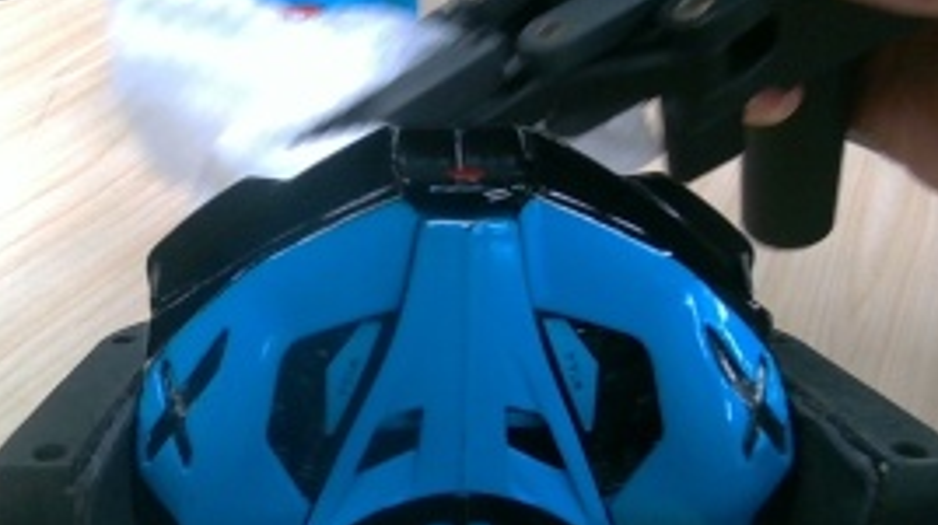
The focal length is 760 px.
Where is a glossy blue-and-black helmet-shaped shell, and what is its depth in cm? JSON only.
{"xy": [463, 414], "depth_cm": 6.6}
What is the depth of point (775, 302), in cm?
32.3
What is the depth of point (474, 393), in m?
0.066
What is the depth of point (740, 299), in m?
0.069
